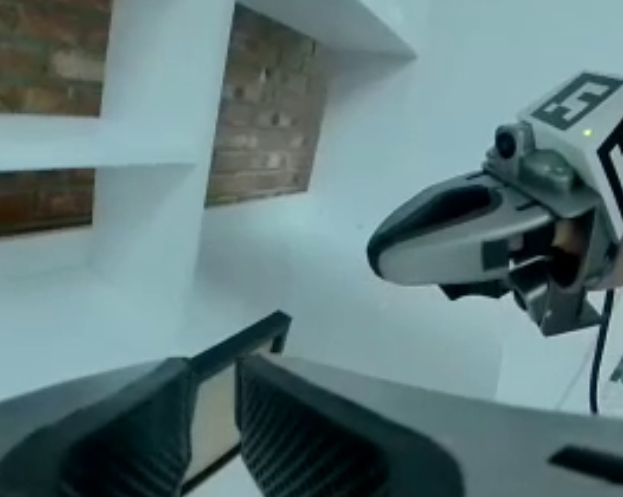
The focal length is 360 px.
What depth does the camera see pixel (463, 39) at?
31.9 in.
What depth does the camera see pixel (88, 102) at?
19.0 in.
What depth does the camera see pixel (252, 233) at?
35.1 in.
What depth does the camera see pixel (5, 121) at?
11.0 in.
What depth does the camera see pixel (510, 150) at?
9.5 in.
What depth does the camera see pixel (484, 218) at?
8.6 in.
